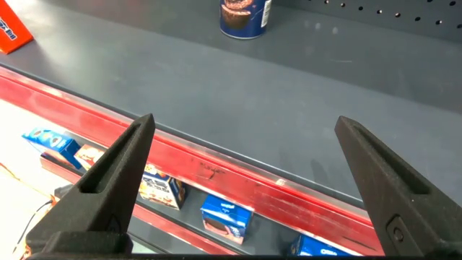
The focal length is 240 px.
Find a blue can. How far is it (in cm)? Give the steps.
Location: (244, 14)
Edge pixels: (220, 19), (267, 19)
Span in pixels = 267 - 220 = 47 px
Real span ~ 6.6 cm
Depth = focal length * real span / span in pixels = 240 * 6.6 / 47 = 33.7 cm
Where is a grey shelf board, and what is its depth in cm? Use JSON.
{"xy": [255, 94], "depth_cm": 27.6}
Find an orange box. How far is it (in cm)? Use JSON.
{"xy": [15, 35], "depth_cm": 30.5}
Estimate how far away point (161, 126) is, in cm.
24.7
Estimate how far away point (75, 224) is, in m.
0.06
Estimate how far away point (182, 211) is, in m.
0.56
